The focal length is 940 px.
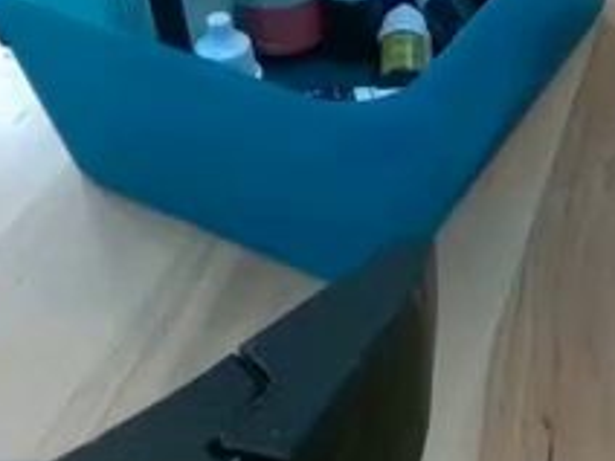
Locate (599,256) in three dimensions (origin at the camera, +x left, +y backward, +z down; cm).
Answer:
(-7.8, -24.6, 0.8)

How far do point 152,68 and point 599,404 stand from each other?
0.128 meters

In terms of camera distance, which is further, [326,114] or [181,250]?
[181,250]

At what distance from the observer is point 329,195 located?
22.4 cm

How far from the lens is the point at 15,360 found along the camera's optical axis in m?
0.245

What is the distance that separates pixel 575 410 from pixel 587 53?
144 millimetres

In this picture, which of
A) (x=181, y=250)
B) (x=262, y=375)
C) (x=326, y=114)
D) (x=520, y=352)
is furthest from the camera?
(x=181, y=250)

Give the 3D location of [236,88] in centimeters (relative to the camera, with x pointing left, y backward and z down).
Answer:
(1.5, -21.3, -3.1)

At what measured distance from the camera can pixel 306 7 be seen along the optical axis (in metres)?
0.303

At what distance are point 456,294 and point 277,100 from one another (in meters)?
0.071

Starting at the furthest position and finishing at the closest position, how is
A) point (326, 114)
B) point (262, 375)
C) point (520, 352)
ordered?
1. point (520, 352)
2. point (326, 114)
3. point (262, 375)

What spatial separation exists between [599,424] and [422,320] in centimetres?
13.5

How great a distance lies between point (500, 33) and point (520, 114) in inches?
2.14

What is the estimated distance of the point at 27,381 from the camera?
0.788ft

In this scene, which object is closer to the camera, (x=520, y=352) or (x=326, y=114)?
(x=326, y=114)

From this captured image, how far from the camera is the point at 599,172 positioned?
0.267 meters

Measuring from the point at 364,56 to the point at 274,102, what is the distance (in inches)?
3.99

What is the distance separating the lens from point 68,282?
26.1 centimetres

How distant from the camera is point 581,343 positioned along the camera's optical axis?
0.227 m

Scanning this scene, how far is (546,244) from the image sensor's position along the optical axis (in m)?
0.250

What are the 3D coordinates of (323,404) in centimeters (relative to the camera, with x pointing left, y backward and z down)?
(-0.1, -6.9, 1.2)

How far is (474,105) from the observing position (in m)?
0.241
